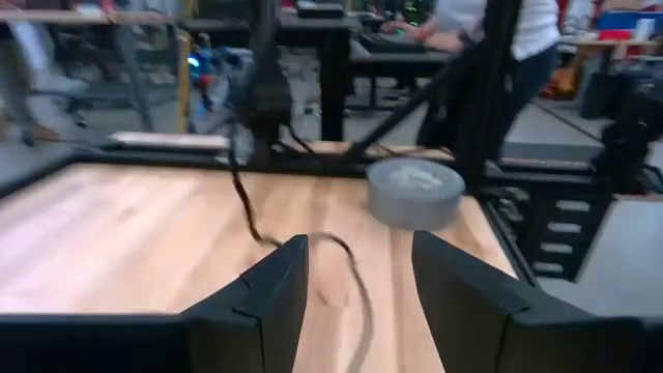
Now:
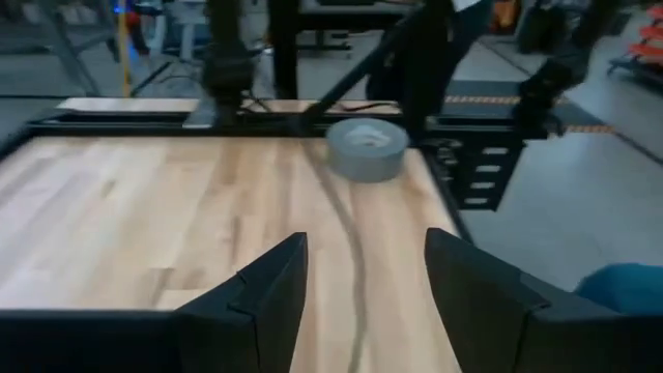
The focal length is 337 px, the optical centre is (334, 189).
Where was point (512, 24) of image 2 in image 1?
[572, 90]
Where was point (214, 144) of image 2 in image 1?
[246, 179]
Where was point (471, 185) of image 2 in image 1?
[542, 247]
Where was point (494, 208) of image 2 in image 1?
[572, 279]
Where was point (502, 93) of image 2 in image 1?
[568, 157]
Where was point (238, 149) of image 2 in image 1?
[270, 186]
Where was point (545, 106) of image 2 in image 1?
[637, 154]
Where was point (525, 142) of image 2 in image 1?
[616, 196]
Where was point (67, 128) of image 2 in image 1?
[107, 156]
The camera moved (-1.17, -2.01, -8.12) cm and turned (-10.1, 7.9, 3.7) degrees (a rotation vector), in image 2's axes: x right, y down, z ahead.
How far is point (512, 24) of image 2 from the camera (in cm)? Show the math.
Match in image 1: (572, 90)
Lens distortion: small
With the camera's turn undone = (572, 90) rotated by (10.1, -7.9, -3.7) degrees = (513, 19)
Shift in y = 19 - 24 = -5 px, too small to triangulate
Depth: about 411.7 cm
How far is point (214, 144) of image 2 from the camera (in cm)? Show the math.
Match in image 1: (246, 179)
Lens distortion: small
With the camera's turn undone = (246, 179) rotated by (10.1, -7.9, -3.7) degrees = (189, 124)
Shift in x = 189 - 214 = -25 px
Pixels from centre = 189 - 334 = -145 px
Depth = (focal length * move right - pixels from centre * move ahead) / shift = (337 * (-1.17) - (-145) * (-8.12)) / (-25) = (-394.29 - 1177.4) / (-25) = -1571.69 / (-25) = 62.9 cm
